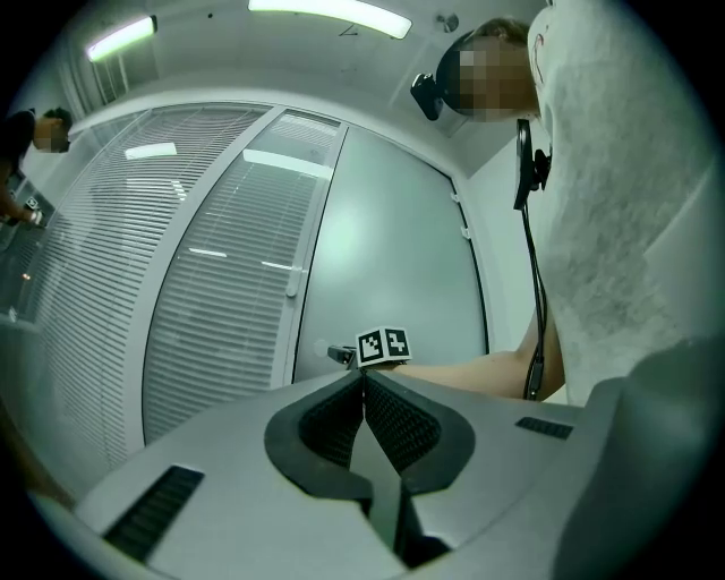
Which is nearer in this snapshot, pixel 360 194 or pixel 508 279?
pixel 360 194

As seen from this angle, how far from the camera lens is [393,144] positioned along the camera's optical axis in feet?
3.23

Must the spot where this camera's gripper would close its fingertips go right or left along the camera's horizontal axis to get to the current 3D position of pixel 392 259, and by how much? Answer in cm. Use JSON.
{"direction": "right", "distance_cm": 10.7}

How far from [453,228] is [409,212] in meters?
0.33

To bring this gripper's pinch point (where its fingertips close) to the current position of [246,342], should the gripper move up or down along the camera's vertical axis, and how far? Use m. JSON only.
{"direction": "down", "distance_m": 0.089}

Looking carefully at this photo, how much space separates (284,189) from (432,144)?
5.029 feet

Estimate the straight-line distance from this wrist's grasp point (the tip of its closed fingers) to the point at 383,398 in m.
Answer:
0.03

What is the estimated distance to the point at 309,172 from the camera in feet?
2.06

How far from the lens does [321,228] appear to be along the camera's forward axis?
57.9 cm

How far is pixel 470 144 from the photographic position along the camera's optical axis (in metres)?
1.41

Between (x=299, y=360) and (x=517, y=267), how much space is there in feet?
4.00

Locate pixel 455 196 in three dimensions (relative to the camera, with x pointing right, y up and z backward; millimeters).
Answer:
(672, 671, -1056)

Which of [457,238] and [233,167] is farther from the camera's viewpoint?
[457,238]

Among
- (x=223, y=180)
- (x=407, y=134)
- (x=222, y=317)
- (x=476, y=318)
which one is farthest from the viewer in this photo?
(x=407, y=134)

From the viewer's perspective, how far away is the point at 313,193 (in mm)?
597

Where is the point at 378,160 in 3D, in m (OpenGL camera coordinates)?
(0.093, 0.739, -0.839)

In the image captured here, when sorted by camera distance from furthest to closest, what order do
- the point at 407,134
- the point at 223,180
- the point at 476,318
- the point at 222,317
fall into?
the point at 407,134, the point at 476,318, the point at 223,180, the point at 222,317

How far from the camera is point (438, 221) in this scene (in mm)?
860

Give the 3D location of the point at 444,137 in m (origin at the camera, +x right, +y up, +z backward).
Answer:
(1.007, 1.870, -1.571)

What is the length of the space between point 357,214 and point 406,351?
0.55 m

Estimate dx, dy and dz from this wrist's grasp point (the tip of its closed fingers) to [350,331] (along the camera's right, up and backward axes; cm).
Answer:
(-4.5, -7.5, -40.3)

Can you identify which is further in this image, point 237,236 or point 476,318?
point 476,318

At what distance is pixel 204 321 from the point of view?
0.37 meters

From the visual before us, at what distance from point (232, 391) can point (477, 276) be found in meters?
1.15

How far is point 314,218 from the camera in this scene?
0.56 meters

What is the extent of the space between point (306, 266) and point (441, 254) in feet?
2.05

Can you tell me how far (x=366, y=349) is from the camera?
0.31 m
